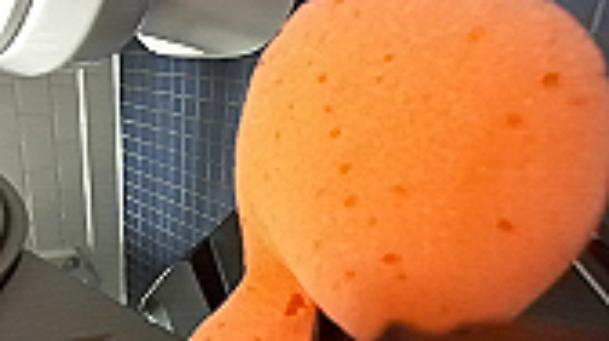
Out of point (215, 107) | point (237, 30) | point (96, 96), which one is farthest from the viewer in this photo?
point (96, 96)

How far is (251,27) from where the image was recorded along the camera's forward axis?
0.599 metres

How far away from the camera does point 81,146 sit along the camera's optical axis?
3.178ft

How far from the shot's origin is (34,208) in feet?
2.956

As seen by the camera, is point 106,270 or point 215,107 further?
point 106,270

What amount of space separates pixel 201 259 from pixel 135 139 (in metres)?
0.640

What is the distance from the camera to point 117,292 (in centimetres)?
117.4

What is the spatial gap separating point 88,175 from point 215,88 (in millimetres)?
563

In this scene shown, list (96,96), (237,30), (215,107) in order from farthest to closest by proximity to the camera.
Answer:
1. (96,96)
2. (215,107)
3. (237,30)

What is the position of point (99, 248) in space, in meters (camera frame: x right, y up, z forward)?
(-0.671, -0.257, 1.078)

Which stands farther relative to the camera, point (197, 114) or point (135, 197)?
point (135, 197)

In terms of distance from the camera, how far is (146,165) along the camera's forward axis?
97.1 centimetres

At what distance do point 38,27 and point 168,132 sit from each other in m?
0.556

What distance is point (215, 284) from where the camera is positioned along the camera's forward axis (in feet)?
1.621

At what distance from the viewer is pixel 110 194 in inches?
41.93

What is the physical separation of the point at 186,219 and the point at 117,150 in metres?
0.377

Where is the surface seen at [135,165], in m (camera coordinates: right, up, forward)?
(-0.508, 0.026, 1.004)

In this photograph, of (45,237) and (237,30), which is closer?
(237,30)

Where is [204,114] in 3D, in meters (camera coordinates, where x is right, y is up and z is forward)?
(-0.227, 0.147, 0.789)

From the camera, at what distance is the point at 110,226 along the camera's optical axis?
1.091m

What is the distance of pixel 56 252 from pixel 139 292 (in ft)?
0.989

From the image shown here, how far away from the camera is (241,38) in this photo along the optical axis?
611 mm

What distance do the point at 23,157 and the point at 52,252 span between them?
297mm
